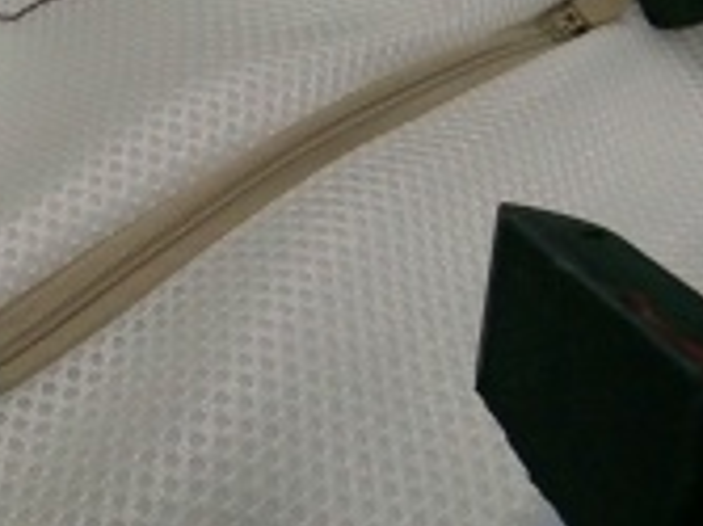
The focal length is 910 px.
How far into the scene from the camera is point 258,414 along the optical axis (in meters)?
0.165

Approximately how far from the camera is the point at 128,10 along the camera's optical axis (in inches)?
9.38

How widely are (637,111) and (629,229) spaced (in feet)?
0.141

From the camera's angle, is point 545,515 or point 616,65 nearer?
point 545,515

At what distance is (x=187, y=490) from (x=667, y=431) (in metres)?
0.093

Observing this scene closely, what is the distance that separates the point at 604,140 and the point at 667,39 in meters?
0.054

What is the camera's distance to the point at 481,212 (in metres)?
0.214

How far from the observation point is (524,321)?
98 mm

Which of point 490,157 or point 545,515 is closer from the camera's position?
point 545,515

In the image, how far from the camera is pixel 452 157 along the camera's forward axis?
22.2 cm

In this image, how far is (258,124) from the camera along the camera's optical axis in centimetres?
20.7

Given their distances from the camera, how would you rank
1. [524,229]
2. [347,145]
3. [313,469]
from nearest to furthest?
[524,229] < [313,469] < [347,145]

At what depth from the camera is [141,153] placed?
7.60 inches

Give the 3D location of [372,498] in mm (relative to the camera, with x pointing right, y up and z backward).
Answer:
(3, -40, -162)

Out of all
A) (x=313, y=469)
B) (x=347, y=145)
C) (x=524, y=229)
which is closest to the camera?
(x=524, y=229)

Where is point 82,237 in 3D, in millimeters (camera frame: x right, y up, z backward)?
(-54, 5, -177)

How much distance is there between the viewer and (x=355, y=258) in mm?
194

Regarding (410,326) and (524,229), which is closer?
(524,229)

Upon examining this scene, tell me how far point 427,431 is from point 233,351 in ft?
0.124

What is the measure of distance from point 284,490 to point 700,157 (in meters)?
0.148

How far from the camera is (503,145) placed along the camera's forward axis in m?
0.231

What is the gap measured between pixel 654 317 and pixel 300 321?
0.341 feet

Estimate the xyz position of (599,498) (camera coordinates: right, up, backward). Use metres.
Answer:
(0.021, -0.020, -0.086)
